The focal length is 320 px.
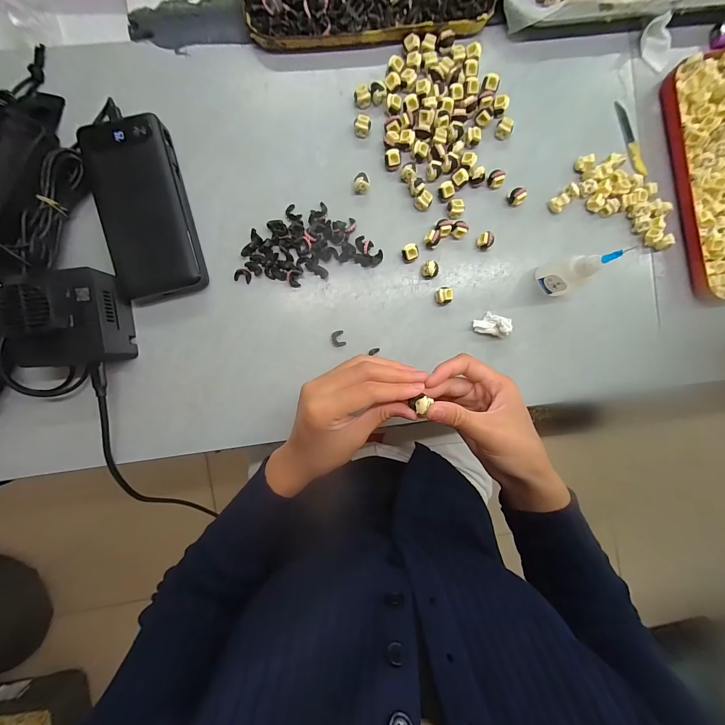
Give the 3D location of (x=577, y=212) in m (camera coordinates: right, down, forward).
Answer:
(0.224, -0.156, 0.332)

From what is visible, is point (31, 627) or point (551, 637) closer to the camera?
point (551, 637)

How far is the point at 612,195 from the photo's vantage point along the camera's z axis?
327 mm

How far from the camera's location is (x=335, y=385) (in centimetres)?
23.8

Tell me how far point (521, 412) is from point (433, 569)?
0.145m

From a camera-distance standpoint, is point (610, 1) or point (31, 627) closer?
point (610, 1)

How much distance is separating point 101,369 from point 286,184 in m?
0.245

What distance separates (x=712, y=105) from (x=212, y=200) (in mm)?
502

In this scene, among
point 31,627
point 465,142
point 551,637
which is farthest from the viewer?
point 31,627

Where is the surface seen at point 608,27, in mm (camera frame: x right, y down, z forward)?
(247, -337, 319)

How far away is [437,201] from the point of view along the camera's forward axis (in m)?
0.324

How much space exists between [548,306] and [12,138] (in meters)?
0.524

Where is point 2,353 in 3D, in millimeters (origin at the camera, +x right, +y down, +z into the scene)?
(-319, -8, 282)

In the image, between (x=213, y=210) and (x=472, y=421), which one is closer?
(x=472, y=421)

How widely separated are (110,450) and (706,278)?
0.616 meters

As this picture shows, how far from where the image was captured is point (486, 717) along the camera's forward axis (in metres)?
0.165

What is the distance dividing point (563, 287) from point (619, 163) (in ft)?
0.477

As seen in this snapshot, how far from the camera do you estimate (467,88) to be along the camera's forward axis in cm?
31.2

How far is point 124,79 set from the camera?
305mm

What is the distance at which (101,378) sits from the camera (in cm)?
28.6

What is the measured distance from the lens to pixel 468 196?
32.6cm

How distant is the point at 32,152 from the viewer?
27.0 centimetres

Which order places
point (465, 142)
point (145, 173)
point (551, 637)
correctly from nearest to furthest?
point (551, 637)
point (145, 173)
point (465, 142)
